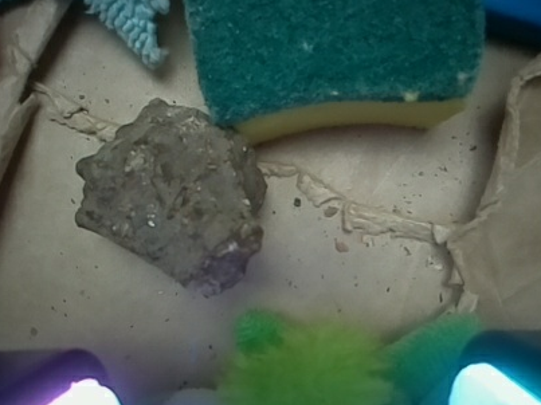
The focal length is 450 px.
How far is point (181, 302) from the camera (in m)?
0.10
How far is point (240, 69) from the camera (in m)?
0.08
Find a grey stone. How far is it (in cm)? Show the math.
Location: (175, 188)
Edge pixels: (140, 255), (214, 126)
Size in pixels = √((214 - 140)² + (255 - 126)²) = 149 px
True size ≈ 2.8 cm
Depth = focal length × true size / size in pixels = 450 × 2.8 / 149 = 8.5 cm
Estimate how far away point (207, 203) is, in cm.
7.9
